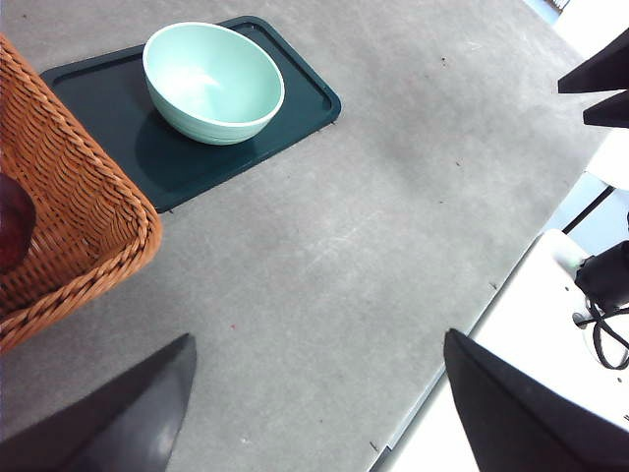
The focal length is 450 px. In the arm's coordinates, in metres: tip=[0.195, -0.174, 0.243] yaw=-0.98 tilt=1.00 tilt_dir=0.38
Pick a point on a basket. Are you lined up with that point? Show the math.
Basket: at (69, 217)
Where the gripper would land if it went straight down: (218, 464)
Error right in the picture ≈ -0.132 m
Error up in the picture ≈ 0.153 m
Picture right, in the arm's axes = (cos(yaw), sin(yaw)) = (cos(-0.98), sin(-0.98)) = (0.557, -0.830)
Picture up, in the arm's axes = (-sin(yaw), cos(yaw)) = (0.830, 0.557)
Move = error right * picture right + error up * picture up = -0.132 * (0.557, -0.830) + 0.153 * (0.830, 0.557) = (0.053, 0.195) m
Target = tip + move = (0.195, -0.174) + (0.053, 0.195) = (0.248, 0.021) m
Length of the move = sqrt(0.053^2 + 0.195^2) = 0.202 m
Lined up (within 0.02 m)? 0.202 >= 0.02, so no
